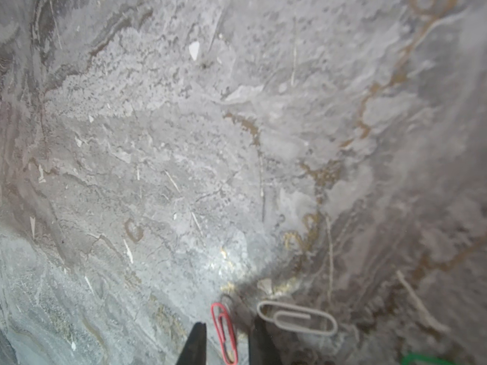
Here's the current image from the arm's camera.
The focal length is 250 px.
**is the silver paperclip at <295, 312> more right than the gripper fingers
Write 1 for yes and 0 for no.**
1

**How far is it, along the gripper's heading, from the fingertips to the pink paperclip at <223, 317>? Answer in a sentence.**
The approach-axis offset between the TCP and the pink paperclip at <223, 317> is 1.1 centimetres.

